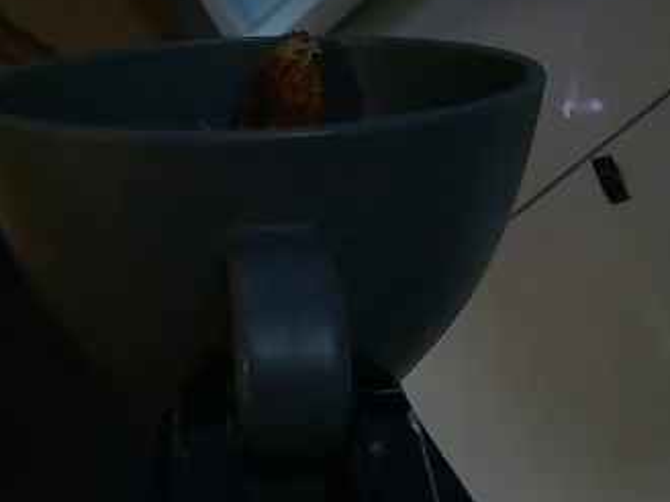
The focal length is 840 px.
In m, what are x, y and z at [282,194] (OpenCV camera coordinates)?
(-0.006, -0.007, 0.100)

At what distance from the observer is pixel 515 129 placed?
12.3cm

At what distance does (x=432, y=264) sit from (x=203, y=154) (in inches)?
1.40

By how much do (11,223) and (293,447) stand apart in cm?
6.2

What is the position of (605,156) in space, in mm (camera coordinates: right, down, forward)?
(220, -77, 719)

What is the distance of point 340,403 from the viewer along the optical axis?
0.085 meters

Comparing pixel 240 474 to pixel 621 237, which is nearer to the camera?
pixel 240 474

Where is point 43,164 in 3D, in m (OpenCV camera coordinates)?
(-0.038, -0.011, 0.106)

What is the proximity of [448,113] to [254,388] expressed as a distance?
0.146 ft

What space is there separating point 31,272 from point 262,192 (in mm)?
44

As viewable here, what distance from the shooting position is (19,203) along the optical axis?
11.4 cm

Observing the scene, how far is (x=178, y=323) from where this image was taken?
0.352 feet

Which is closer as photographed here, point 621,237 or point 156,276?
point 156,276

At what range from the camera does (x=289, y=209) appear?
100 mm

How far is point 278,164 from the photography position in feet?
0.322

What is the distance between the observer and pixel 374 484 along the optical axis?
3.13 inches

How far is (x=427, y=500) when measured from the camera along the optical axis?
3.07 inches

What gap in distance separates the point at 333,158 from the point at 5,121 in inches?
1.83

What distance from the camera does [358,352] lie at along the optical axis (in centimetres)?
11.4
